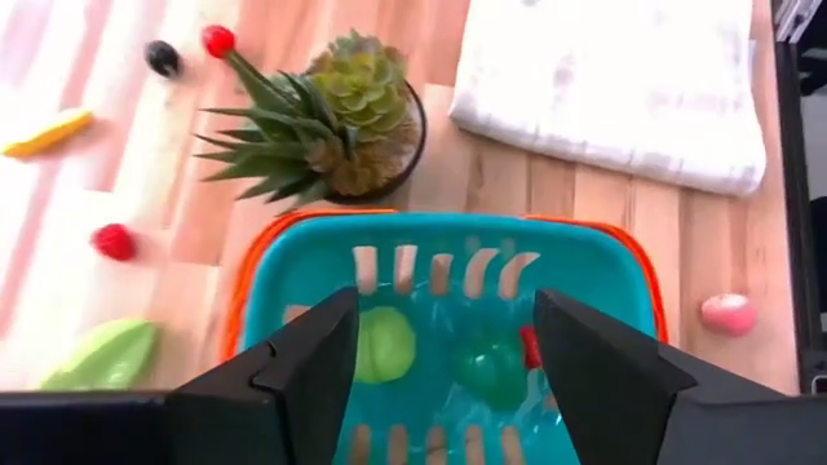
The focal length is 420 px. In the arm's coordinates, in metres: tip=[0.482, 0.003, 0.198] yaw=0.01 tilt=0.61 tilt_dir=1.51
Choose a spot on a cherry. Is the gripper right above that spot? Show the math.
Cherry: pixel (216, 36)
Spot straight below the gripper: (418, 332)
Offset right in the image: about -0.161 m
Offset up in the image: about 0.228 m
Image right, in the arm's axes = (cos(yaw), sin(yaw)) = (cos(0.01), sin(0.01)) = (1.000, 0.010)
Image up, in the arm's axes = (-sin(yaw), cos(yaw)) = (-0.010, 1.000)
Move = offset right * image right + offset up * image up = -0.161 * (1.000, 0.010) + 0.228 * (-0.010, 1.000) = (-0.163, 0.226) m
Goal = tip + move = (0.482, 0.003) + (-0.163, 0.226) = (0.319, 0.229) m
Length of the move = sqrt((-0.163)^2 + 0.226^2) = 0.279 m
Lined up (within 0.02 m)? 0.279 >= 0.02, so no
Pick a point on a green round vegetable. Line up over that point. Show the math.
Green round vegetable: pixel (385, 350)
Spot straight below the gripper: (418, 332)
Offset right in the image: about -0.022 m
Offset up in the image: about -0.013 m
Image right, in the arm's axes = (cos(yaw), sin(yaw)) = (cos(0.01), sin(0.01)) = (1.000, 0.010)
Image up, in the arm's axes = (-sin(yaw), cos(yaw)) = (-0.010, 1.000)
Move = offset right * image right + offset up * image up = -0.022 * (1.000, 0.010) + (-0.013) * (-0.010, 1.000) = (-0.022, -0.013) m
Goal = tip + move = (0.482, 0.003) + (-0.022, -0.013) = (0.460, -0.010) m
Length of the move = sqrt((-0.022)^2 + (-0.013)^2) = 0.026 m
Lined up to begin with (within 0.02 m)? 0.026 >= 0.02, so no
